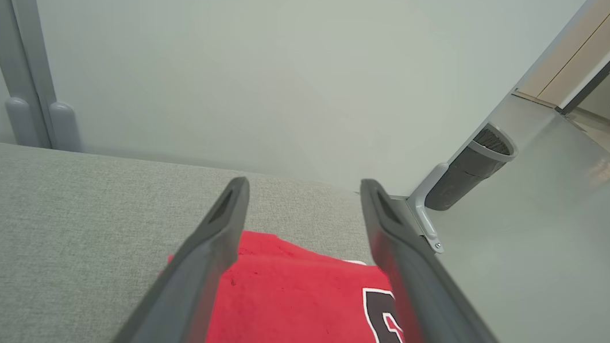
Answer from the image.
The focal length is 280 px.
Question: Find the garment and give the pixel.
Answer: (x=294, y=308)

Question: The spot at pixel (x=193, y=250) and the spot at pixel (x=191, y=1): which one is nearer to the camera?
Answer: Going with the spot at pixel (x=193, y=250).

